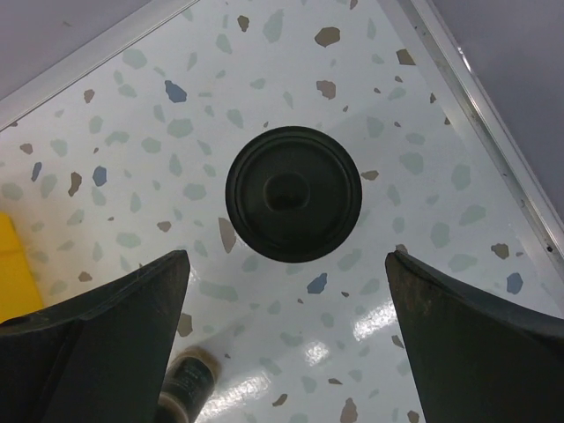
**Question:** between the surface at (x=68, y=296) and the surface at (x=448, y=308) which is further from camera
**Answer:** surface at (x=68, y=296)

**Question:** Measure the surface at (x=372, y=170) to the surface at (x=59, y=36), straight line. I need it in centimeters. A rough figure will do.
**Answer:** 25

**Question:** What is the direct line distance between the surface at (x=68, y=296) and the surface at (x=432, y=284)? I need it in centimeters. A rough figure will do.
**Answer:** 29

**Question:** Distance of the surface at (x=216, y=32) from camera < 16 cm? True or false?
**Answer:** false

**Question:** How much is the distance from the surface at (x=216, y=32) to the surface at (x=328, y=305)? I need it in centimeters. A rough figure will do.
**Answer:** 23

